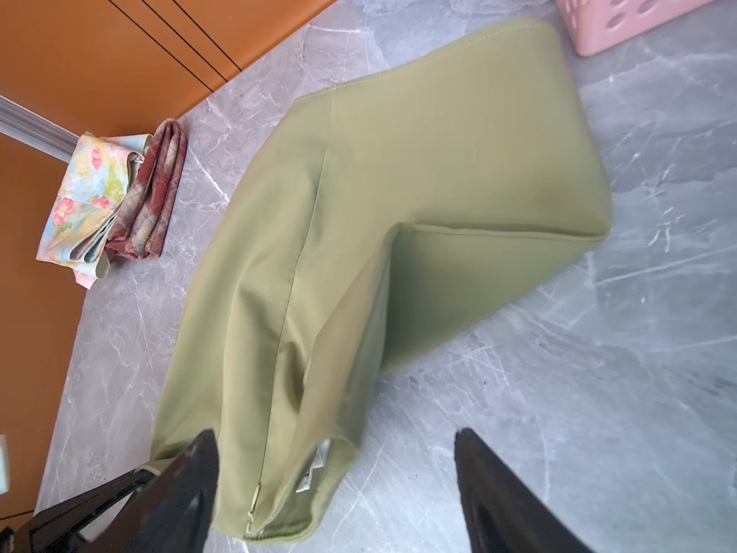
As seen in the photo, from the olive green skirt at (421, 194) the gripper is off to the left.
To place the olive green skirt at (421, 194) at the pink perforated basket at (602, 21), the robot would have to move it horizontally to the right in the image.
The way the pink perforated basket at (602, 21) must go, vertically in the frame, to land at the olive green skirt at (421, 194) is down.
